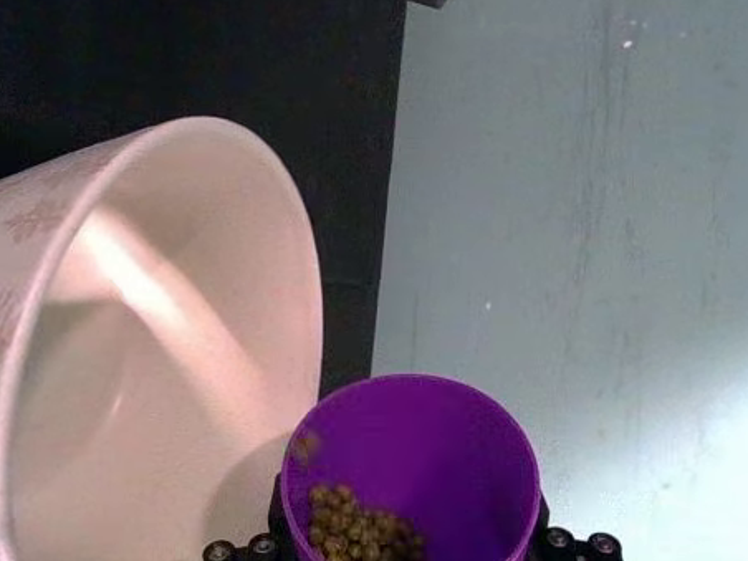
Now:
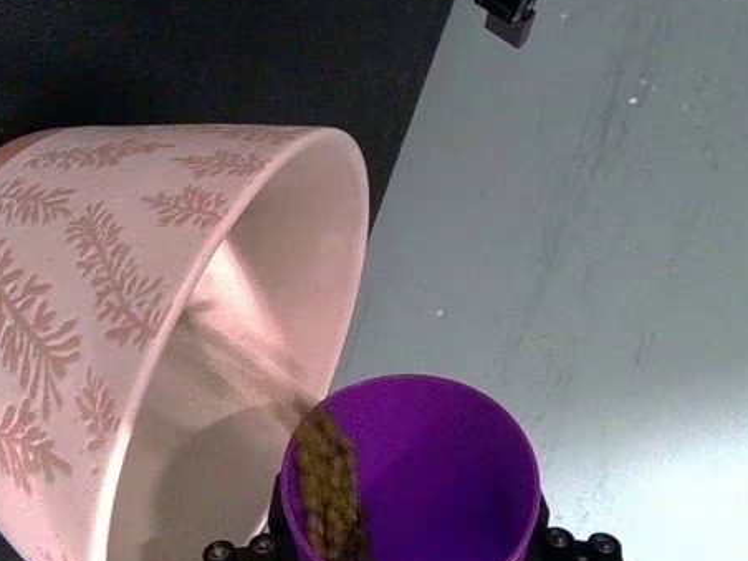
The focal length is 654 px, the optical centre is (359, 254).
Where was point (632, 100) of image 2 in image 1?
[627, 43]
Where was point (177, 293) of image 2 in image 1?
[26, 300]
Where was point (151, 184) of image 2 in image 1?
[12, 209]
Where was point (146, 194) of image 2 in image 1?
[6, 218]
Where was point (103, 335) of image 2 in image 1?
out of view
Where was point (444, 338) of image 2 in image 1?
[500, 330]
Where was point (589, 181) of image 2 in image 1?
[605, 134]
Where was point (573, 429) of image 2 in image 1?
[656, 390]
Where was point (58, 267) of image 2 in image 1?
out of view
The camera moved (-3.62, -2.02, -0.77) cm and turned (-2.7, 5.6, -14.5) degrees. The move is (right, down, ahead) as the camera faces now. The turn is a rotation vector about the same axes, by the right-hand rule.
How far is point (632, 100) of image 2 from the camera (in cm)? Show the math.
In image 1: (627, 43)
Lens distortion: small
With the camera's turn undone = (627, 43) rotated by (2.7, -5.6, 14.5) degrees = (605, 82)
Parallax in x = 605 - 632 = -27 px
Pixels from centre = 605 - 359 = 246 px
Depth = (focal length · move right - pixels from centre · move ahead) / parallax = (654 · (-3.62) - 246 · (-0.77)) / (-27) = (-2367.48 - (-189.42)) / (-27) = -2178.06 / (-27) = 80.7 cm
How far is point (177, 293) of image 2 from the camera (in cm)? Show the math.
In image 1: (26, 300)
Lens distortion: small
With the camera's turn undone = (26, 300) rotated by (2.7, -5.6, 14.5) degrees = (-56, 173)
Parallax in x = -56 - 177 = -233 px
Pixels from centre = -56 - 359 = -415 px
Depth = (focal length · move right - pixels from centre · move ahead) / parallax = (654 · (-3.62) - (-415) · (-0.77)) / (-233) = (-2367.48 - 319.55) / (-233) = -2687.03 / (-233) = 11.5 cm
